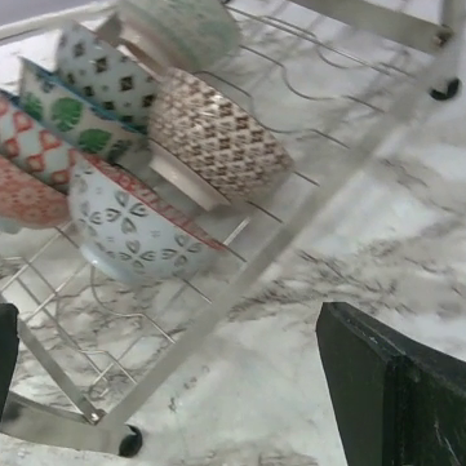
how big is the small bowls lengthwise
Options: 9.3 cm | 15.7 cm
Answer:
9.3 cm
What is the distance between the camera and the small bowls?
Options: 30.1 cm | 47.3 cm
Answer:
30.1 cm
